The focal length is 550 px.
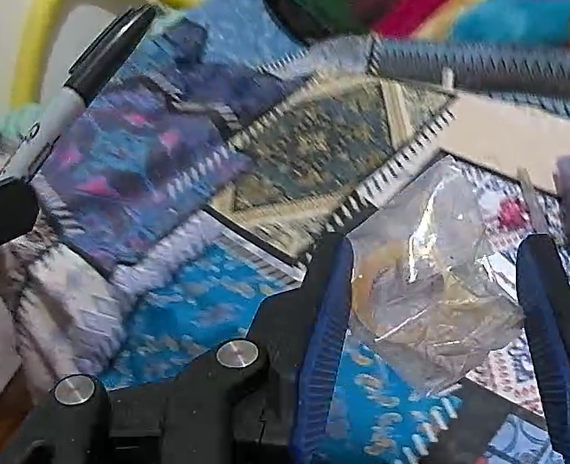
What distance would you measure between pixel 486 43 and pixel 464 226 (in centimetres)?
50.6

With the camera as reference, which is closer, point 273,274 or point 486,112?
point 273,274

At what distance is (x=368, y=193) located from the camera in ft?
1.428

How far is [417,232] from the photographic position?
0.130 m

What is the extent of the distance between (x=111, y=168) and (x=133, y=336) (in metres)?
0.162

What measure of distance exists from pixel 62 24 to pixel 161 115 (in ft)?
2.514

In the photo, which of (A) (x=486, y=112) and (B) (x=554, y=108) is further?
(B) (x=554, y=108)

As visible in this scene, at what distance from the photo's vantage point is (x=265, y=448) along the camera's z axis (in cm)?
7.7

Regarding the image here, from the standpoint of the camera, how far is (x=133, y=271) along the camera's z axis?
0.450 m

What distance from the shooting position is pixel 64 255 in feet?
1.493

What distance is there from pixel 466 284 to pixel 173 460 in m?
0.077

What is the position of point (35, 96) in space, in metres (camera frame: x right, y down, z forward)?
(-0.590, -0.271, 1.147)

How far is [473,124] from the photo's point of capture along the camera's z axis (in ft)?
1.496

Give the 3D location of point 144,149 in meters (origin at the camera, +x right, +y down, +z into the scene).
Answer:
(-0.137, -0.073, 0.515)

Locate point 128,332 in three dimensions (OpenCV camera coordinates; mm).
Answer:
(-129, 84, 430)

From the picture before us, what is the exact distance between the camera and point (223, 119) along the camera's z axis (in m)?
0.544

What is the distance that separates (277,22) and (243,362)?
818mm

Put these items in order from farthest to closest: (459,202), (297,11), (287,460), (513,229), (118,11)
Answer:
(118,11) → (297,11) → (513,229) → (459,202) → (287,460)

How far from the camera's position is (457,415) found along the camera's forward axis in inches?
11.87

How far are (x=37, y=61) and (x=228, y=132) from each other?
0.810 m

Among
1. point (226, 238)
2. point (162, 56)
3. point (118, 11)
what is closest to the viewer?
point (226, 238)

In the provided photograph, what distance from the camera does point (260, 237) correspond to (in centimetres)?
44.5
